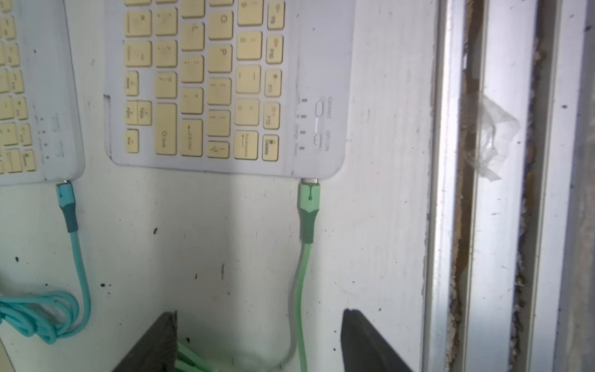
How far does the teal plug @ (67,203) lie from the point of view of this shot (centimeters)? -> Roughly 16.4 centimeters.
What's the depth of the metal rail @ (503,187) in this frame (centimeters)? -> Roughly 15.0 centimeters.
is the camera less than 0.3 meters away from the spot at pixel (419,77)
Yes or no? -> Yes.
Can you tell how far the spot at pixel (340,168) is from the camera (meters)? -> Roughly 0.150 meters.
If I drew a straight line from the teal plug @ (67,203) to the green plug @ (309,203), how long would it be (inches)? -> Roughly 6.5 inches.
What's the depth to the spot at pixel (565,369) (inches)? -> Roughly 6.2 inches.
